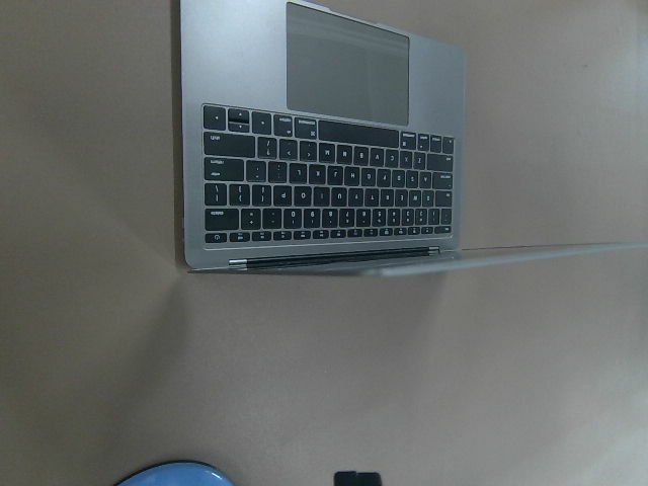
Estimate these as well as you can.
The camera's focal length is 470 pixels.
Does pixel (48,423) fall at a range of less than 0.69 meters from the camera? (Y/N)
Y.
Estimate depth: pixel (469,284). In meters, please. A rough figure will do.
0.54 meters from the camera.
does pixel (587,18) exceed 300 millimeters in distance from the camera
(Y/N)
Y.
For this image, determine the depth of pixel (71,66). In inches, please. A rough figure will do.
It's roughly 12 inches from the lens.
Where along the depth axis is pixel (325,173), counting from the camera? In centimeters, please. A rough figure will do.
Close to 40 centimeters.
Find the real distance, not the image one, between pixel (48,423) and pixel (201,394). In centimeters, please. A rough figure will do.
About 10 centimeters.
